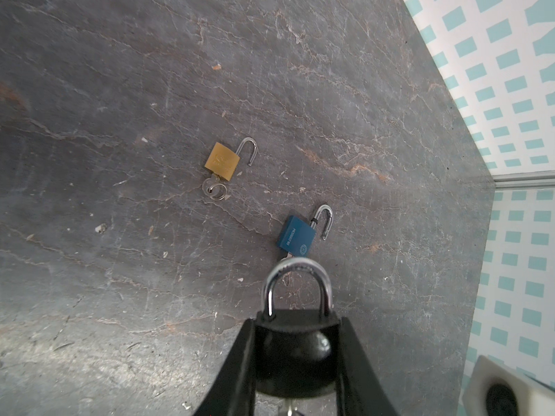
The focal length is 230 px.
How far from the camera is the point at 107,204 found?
0.178 metres

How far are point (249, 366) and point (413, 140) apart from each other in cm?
42.9

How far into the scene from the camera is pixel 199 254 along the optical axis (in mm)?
211

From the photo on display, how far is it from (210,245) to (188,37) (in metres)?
0.171

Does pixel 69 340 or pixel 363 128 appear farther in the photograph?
pixel 363 128

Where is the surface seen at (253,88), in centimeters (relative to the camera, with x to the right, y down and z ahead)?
(-2.3, -11.4, 23.5)

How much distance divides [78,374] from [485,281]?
0.801 meters

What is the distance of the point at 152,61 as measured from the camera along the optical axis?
19.0cm

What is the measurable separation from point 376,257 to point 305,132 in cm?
20.3

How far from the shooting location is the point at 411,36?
384mm

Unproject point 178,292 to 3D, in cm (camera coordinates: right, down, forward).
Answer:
(-8.2, 6.5, 20.3)

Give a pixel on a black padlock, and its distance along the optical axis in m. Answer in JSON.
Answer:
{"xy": [295, 345], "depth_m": 0.079}

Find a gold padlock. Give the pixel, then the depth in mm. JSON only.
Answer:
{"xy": [221, 161], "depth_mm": 210}

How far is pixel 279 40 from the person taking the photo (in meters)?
0.249

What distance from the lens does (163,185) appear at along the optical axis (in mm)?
196

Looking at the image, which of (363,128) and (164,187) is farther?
(363,128)

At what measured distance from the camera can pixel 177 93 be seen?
0.656 ft

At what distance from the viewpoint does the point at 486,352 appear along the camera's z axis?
523 mm

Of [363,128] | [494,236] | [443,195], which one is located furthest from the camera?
[494,236]

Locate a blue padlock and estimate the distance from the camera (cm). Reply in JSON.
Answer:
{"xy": [297, 236], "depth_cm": 24.8}
